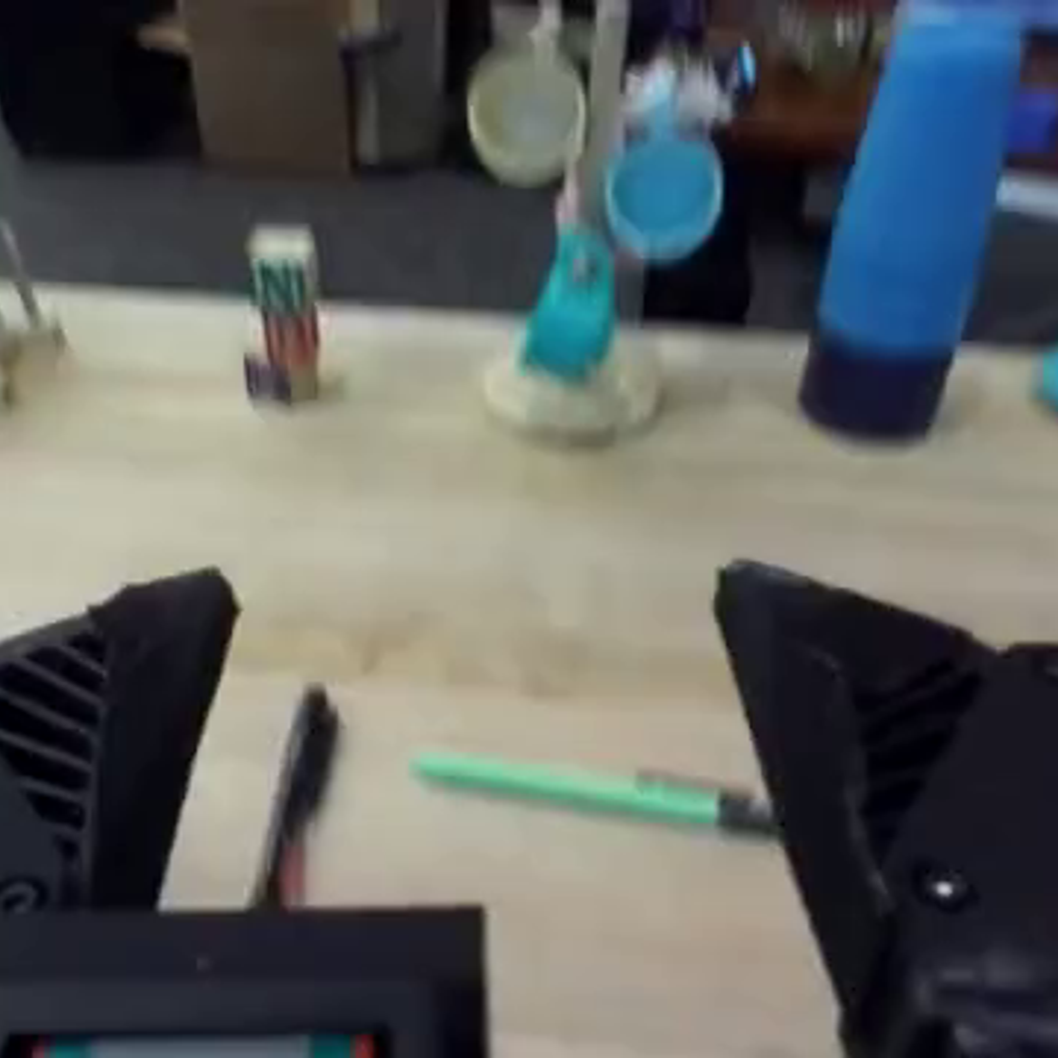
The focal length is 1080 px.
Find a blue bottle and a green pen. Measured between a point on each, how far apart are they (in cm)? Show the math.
Blue bottle: at (921, 218), depth ~ 50.6 cm
Green pen: at (577, 786), depth ~ 39.4 cm
Difference across the image ~ 29.5 cm
Depth difference = 50.6 - 39.4 = 11.2 cm
Total distance = sqrt(difference across the image**2 + depth difference**2) = sqrt(29.5**2 + 11.2**2) = 31.6 cm
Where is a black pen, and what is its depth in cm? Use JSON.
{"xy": [298, 780], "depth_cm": 39.8}
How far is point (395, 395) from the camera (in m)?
0.61
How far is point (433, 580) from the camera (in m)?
0.49
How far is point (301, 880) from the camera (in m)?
0.37
